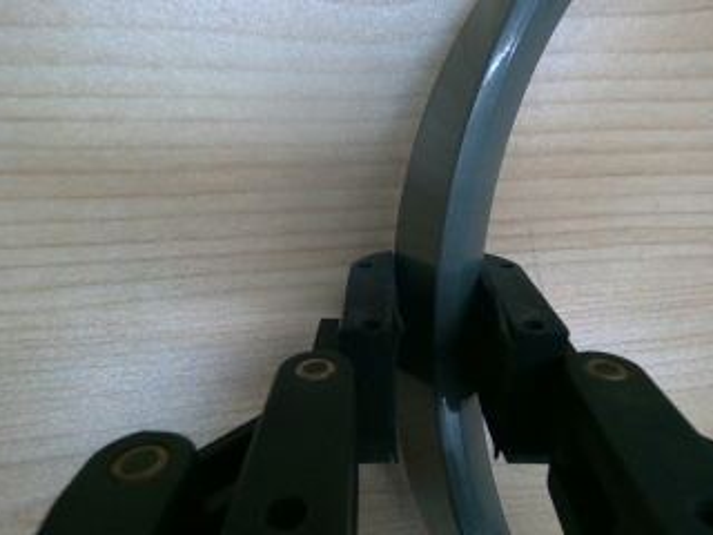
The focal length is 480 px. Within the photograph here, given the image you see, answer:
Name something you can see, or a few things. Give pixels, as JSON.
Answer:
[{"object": "grey band", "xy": [446, 277]}]

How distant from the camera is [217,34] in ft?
0.370

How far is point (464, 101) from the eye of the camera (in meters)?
0.085

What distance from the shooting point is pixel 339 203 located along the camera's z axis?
0.121 metres

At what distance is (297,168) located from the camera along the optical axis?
0.388 ft

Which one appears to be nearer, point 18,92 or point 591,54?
point 18,92

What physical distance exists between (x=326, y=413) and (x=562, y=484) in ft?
0.125

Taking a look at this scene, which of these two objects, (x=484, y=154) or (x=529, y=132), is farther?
(x=529, y=132)

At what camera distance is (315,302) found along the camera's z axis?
12.2cm

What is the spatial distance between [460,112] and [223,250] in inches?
2.52

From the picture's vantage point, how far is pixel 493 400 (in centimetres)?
8.2

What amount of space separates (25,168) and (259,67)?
5.6 cm

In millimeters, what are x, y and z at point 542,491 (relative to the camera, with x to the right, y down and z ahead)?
(54, 64, 135)

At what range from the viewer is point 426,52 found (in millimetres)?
121

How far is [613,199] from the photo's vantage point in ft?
0.435

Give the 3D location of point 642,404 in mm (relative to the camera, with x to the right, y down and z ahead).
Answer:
(39, 18, 63)

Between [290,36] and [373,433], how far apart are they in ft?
0.300

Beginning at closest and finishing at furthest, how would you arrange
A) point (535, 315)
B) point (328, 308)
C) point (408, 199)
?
point (535, 315)
point (408, 199)
point (328, 308)
